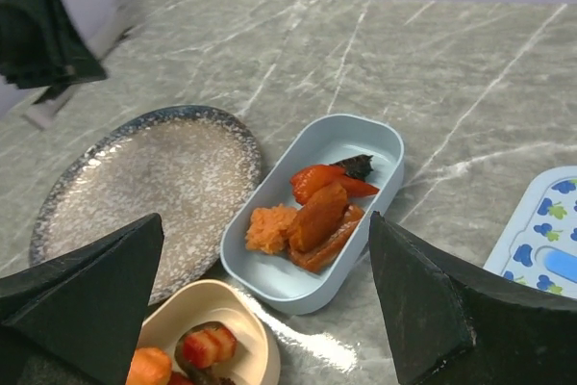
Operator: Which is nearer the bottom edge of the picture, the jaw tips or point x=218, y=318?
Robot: point x=218, y=318
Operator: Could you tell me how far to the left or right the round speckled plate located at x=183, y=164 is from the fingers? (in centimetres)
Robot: 10.6 centimetres left
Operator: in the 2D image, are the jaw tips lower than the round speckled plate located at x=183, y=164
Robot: yes
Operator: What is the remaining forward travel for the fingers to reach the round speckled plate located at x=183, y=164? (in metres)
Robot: 0.214 metres
